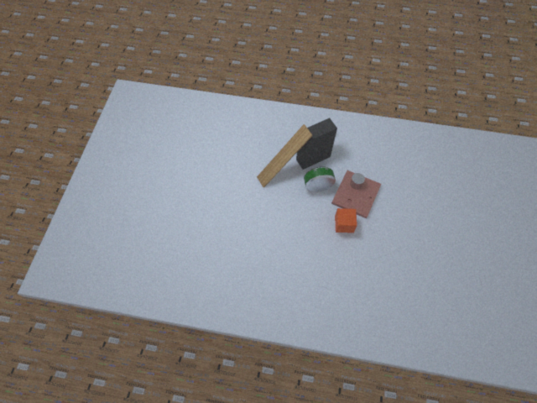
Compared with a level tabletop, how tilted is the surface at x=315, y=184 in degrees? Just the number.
89
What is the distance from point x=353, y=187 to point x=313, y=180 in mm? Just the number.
131
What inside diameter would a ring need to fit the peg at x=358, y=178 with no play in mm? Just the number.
36
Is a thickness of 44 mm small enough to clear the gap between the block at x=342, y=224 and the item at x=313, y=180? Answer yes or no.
Yes.
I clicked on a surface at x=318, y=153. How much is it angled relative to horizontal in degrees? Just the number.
90
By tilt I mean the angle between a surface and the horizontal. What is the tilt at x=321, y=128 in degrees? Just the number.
1
